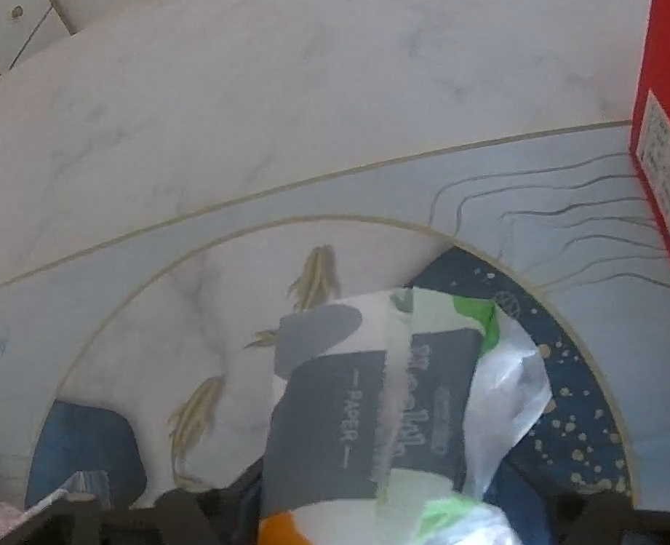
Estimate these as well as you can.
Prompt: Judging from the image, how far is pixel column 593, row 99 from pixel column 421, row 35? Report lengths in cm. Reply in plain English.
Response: Pixel column 593, row 99 and pixel column 421, row 35 sit about 11.2 cm from each other.

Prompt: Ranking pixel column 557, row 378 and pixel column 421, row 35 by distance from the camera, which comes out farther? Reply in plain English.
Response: Of pixel column 557, row 378 and pixel column 421, row 35, the one farther from the camera is pixel column 421, row 35.

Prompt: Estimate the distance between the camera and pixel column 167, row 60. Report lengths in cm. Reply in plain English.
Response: From the viewpoint of this photo, pixel column 167, row 60 is 36.4 cm away.

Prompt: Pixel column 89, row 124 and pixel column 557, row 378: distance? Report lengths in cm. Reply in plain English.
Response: From pixel column 89, row 124 to pixel column 557, row 378 it is 33.9 cm.

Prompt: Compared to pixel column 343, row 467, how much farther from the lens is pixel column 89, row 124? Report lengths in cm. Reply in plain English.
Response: The offset in depth of pixel column 89, row 124 relative to pixel column 343, row 467 is 25.4 cm.

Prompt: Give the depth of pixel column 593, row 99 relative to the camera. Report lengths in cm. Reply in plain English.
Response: The camera sees pixel column 593, row 99 at a depth of 24.3 cm.

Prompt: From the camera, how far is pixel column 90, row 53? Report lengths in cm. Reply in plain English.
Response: From the look of it, pixel column 90, row 53 is 42.1 cm from the camera.

